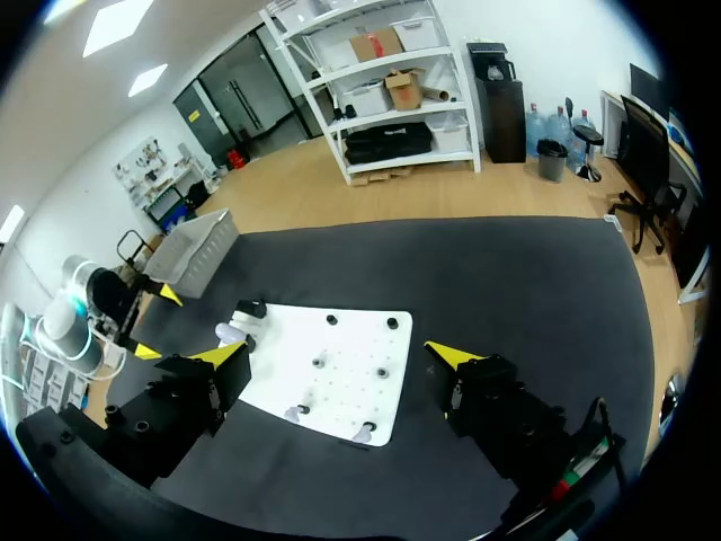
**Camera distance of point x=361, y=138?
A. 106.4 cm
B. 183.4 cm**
B.

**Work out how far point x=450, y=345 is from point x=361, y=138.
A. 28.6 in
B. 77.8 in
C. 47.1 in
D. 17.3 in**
B.

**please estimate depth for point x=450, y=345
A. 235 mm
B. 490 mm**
A.

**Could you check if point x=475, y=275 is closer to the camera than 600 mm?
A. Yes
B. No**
A.

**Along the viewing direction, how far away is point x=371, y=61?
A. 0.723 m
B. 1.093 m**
B.

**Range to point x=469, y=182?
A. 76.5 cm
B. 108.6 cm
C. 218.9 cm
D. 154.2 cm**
D.

